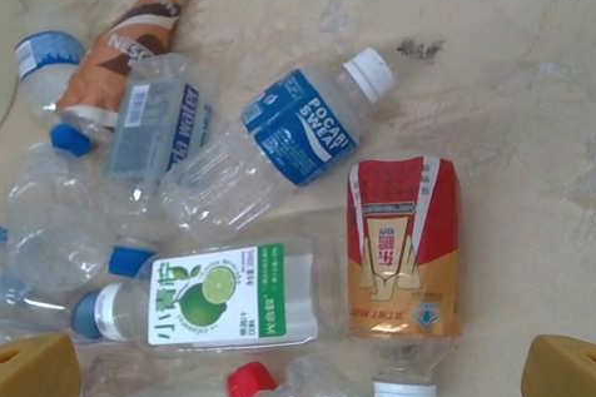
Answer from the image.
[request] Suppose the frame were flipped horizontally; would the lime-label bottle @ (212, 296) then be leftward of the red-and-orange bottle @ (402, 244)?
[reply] No
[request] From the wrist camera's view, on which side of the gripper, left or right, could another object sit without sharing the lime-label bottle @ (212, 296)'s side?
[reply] Right
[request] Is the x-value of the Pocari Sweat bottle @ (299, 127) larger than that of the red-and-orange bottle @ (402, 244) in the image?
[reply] No
